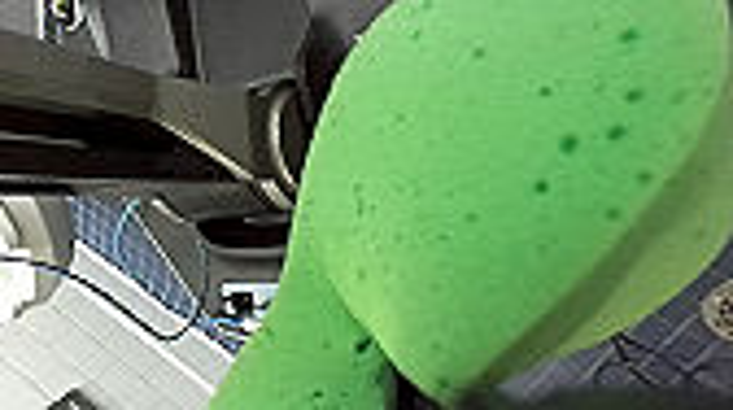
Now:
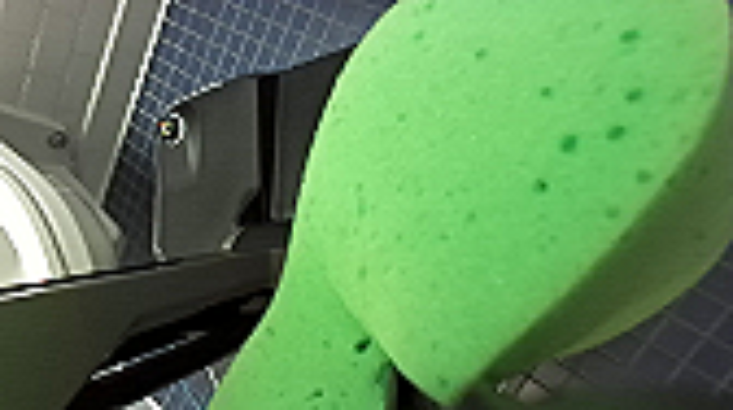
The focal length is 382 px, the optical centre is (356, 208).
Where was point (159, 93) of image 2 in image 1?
out of view
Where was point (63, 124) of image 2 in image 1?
out of view
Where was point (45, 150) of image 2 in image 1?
out of view
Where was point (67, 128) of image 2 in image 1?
out of view
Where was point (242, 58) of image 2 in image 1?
out of view
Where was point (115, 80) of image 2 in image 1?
out of view
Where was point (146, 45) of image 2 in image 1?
out of view
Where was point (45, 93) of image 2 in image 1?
out of view
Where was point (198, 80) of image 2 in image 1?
out of view
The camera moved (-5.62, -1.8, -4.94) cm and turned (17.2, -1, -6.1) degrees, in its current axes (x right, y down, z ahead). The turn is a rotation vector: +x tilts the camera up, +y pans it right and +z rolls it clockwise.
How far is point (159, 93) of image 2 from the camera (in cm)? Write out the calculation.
Same point in image 1: out of view, so can't triangulate
Depth by eye ~ 109.1 cm
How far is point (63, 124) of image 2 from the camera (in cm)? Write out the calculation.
Same point in image 1: out of view, so can't triangulate
Depth by eye ~ 100.9 cm
